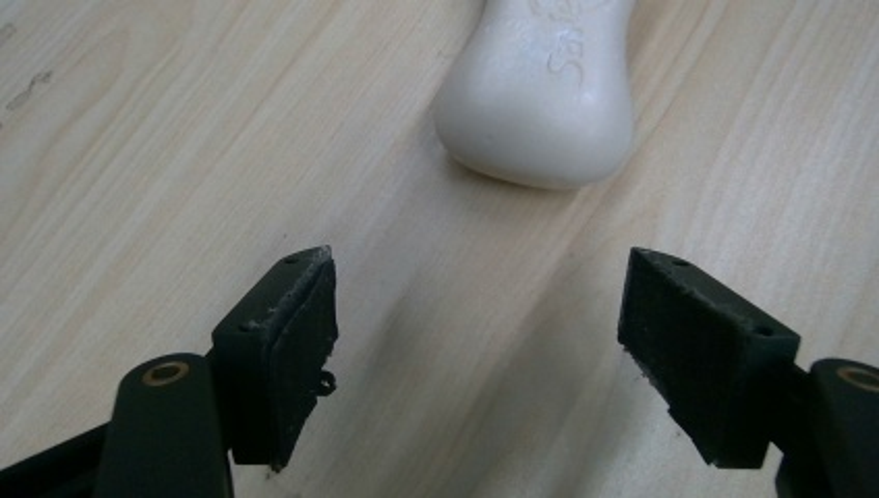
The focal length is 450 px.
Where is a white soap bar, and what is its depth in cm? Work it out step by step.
Pixel: (540, 88)
Edges: (436, 95), (629, 95)
Size in pixels = 629 - 436 = 193 px
Physical size: about 4.9 cm
Distance = focal length * physical size / size in pixels = 450 * 4.9 / 193 = 11.4 cm
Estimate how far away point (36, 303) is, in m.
0.135
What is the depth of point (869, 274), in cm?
12.2
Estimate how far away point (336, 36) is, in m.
0.151
